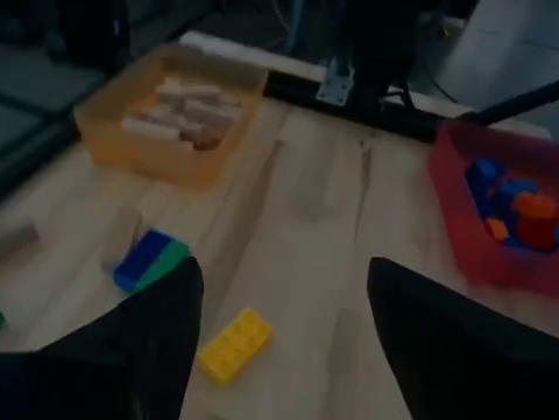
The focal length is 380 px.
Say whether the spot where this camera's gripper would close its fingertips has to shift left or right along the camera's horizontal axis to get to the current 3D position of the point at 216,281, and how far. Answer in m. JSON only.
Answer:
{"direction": "left", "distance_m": 0.068}

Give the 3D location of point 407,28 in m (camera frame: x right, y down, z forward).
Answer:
(0.180, -0.257, 0.546)

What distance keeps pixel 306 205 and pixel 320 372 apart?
0.698ft

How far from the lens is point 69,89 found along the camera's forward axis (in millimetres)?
2060

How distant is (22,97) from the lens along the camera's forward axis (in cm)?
192.9

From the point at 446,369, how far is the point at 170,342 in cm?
5.4

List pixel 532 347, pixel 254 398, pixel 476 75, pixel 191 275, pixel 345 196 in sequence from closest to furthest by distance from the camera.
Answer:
1. pixel 532 347
2. pixel 191 275
3. pixel 254 398
4. pixel 345 196
5. pixel 476 75

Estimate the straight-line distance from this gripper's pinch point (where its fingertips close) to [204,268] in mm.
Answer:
292

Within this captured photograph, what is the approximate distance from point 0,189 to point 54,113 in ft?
5.81

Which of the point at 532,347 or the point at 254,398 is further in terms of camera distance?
the point at 254,398

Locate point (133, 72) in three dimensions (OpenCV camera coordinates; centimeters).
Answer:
(-21.6, -20.2, 54.2)

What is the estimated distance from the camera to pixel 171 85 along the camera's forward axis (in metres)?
0.62

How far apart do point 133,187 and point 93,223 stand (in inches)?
2.79

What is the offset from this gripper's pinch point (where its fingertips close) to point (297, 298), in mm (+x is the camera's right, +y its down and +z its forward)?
(15, 69, 274)

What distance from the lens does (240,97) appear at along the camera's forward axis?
2.071 ft

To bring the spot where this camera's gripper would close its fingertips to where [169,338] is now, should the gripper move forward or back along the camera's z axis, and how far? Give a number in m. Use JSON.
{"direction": "back", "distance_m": 0.036}

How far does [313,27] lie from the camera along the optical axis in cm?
324.2

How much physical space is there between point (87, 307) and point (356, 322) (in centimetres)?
25.7

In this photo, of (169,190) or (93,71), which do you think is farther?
(93,71)

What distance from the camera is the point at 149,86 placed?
58.3 cm

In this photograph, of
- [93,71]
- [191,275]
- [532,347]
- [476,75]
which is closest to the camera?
[532,347]

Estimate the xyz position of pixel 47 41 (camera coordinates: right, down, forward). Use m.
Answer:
(-1.429, -1.036, 2.217)

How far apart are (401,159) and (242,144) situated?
0.813ft

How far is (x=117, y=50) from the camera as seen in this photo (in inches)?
86.91

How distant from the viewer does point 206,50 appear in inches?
29.71

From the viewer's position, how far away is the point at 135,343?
0.06 meters

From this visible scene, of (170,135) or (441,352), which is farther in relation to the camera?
(170,135)
